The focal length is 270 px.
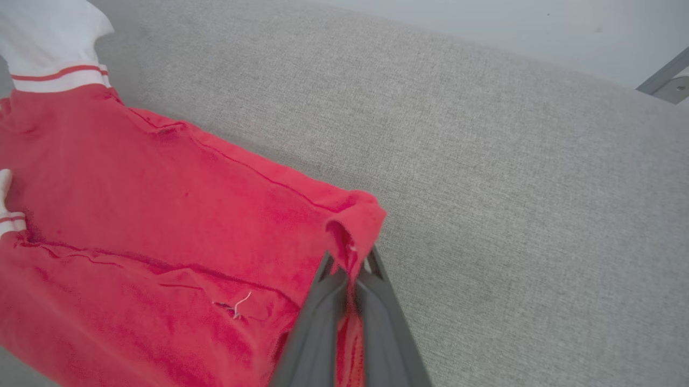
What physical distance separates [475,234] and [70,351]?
0.908 feet

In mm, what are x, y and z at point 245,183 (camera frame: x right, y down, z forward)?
(-70, -6, 189)

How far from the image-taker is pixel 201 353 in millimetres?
156

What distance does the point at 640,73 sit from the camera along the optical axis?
354mm

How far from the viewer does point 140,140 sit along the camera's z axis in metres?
0.200

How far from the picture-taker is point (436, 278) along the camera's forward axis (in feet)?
0.604

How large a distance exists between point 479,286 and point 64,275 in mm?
282

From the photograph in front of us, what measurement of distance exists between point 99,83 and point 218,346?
0.217 m

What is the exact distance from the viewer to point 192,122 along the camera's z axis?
230mm

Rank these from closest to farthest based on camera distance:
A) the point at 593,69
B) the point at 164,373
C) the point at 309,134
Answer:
the point at 164,373 → the point at 309,134 → the point at 593,69

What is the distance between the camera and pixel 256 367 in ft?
0.490

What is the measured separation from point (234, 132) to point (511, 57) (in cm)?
27.2

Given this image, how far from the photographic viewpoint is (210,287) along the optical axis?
0.552ft

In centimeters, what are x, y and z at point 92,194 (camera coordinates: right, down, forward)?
(-18.4, 0.2, 18.9)

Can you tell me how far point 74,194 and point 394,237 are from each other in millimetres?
237

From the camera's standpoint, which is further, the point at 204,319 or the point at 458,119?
the point at 458,119

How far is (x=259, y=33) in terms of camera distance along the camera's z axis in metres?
0.268

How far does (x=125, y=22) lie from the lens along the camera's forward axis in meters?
0.289

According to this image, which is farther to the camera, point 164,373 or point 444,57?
point 444,57

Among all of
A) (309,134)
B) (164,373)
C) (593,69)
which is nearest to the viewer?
(164,373)

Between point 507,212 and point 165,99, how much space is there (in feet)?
1.012

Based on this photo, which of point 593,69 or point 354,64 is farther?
point 593,69

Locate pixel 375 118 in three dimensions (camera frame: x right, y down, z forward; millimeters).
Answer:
(27, -63, 227)
